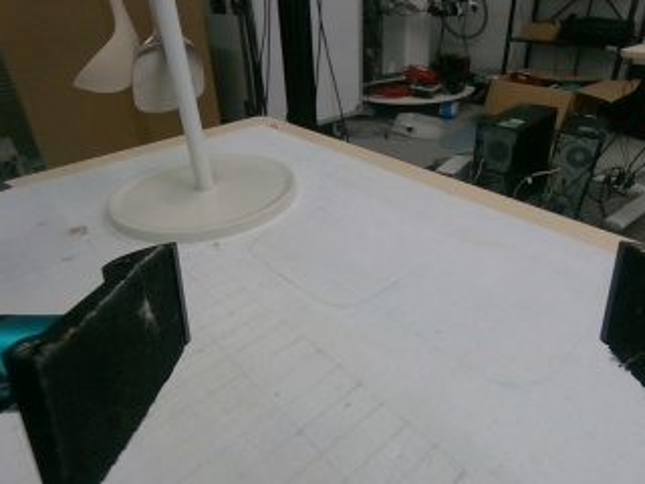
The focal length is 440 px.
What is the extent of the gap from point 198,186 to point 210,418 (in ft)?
1.008

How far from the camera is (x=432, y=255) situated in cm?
39.1

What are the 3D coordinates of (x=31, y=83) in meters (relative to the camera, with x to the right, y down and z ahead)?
(-1.017, -0.554, 1.582)

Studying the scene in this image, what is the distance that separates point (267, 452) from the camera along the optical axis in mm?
240

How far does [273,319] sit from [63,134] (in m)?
1.728

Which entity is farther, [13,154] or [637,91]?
[637,91]

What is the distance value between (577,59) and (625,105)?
1.869 ft

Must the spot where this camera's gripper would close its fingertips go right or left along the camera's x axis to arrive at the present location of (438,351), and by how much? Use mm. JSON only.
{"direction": "right", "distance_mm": 63}

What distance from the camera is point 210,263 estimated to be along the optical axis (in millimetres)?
401

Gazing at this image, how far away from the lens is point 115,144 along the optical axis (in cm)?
183.4

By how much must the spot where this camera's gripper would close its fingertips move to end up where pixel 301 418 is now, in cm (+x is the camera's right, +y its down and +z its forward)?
(-2.7, 9.6, 14.4)

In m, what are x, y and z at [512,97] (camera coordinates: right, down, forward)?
(1.071, -0.810, 2.392)

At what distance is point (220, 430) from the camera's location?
0.831ft

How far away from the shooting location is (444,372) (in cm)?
27.8

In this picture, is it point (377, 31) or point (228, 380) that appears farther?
point (377, 31)

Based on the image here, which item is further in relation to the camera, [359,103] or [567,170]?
[359,103]

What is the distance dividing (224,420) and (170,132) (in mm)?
1891

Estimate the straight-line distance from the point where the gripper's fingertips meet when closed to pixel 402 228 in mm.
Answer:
328

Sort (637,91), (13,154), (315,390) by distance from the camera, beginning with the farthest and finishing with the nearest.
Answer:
(637,91) → (13,154) → (315,390)

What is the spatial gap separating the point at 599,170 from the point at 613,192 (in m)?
0.250

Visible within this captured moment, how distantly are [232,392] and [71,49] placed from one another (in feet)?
5.802

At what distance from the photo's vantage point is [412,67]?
2862mm

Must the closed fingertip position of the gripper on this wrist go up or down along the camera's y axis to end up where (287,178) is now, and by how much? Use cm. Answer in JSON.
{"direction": "up", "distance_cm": 8.1}

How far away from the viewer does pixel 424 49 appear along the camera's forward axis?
118.31 inches

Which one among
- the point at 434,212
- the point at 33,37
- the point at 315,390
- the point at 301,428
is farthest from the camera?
the point at 33,37

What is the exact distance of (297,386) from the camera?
0.277 metres

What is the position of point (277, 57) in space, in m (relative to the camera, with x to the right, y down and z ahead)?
(-0.165, -0.682, 1.626)
